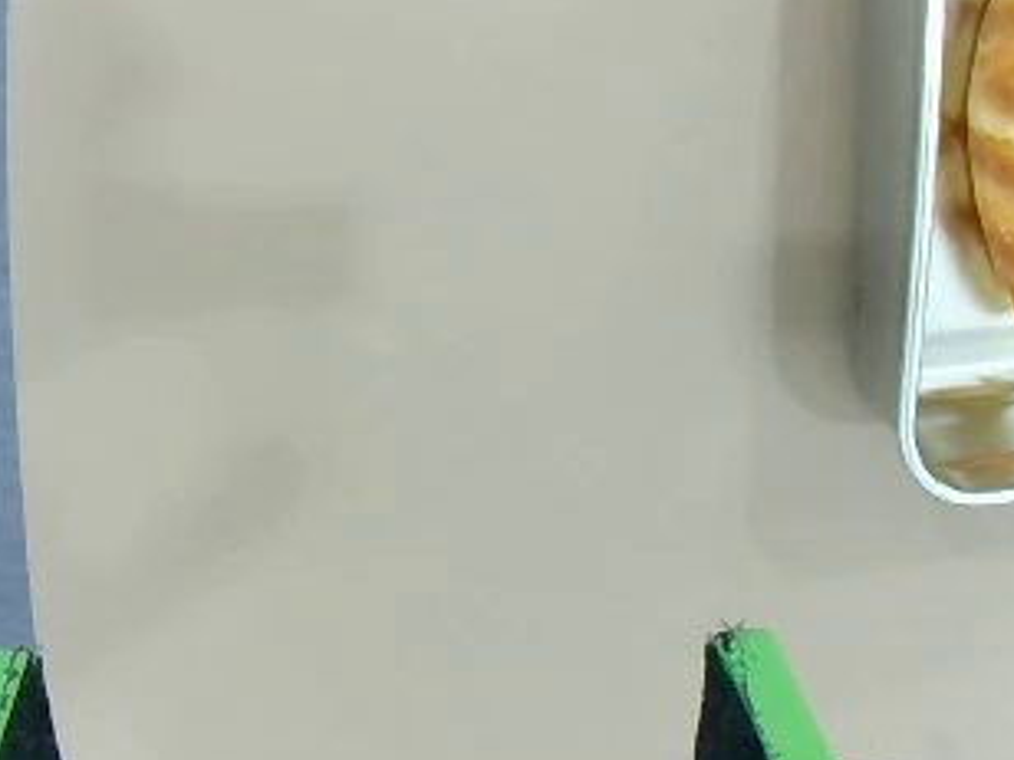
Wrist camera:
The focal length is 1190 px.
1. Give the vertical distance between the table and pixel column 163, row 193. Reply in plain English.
It's 0.0 centimeters up.
